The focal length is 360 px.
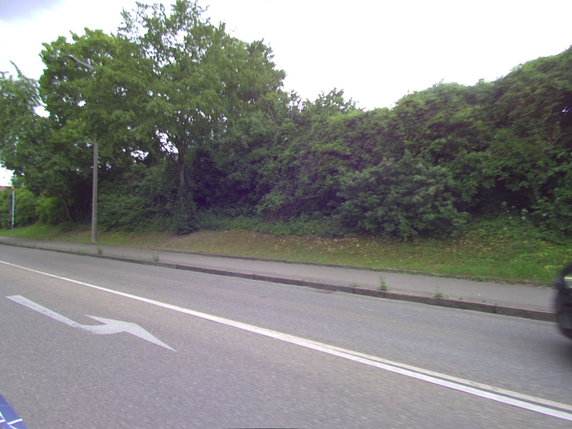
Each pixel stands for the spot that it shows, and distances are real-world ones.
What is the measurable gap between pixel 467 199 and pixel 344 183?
381 cm

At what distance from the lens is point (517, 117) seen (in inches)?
408

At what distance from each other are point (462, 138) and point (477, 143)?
20.7 inches

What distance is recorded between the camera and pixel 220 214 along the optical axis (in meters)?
19.1

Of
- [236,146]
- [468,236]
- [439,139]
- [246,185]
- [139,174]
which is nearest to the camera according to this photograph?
[468,236]

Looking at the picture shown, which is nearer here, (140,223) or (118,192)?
(140,223)

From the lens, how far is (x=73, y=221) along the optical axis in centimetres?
3066

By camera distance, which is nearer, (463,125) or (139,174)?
(463,125)

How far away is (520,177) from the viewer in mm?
10727

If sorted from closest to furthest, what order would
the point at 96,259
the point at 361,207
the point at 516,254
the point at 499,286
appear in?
the point at 499,286 < the point at 516,254 < the point at 361,207 < the point at 96,259

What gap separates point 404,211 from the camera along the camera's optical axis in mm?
11976

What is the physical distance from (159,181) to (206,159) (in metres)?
4.62

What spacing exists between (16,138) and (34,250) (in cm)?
908

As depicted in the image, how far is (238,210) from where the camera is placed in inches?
726

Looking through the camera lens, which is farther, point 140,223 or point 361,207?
point 140,223

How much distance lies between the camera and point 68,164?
78.5 feet

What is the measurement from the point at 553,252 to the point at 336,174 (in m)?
6.82

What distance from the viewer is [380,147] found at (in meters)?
12.7

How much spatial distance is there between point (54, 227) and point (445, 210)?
112 ft

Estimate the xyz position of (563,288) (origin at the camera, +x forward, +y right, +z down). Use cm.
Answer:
(763, 570, 147)

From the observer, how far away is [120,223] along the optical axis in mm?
23568

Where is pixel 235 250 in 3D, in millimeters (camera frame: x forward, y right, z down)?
(15127, -2188, 1488)

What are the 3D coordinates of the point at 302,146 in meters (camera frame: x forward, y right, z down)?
(15.52, 0.70, -2.85)
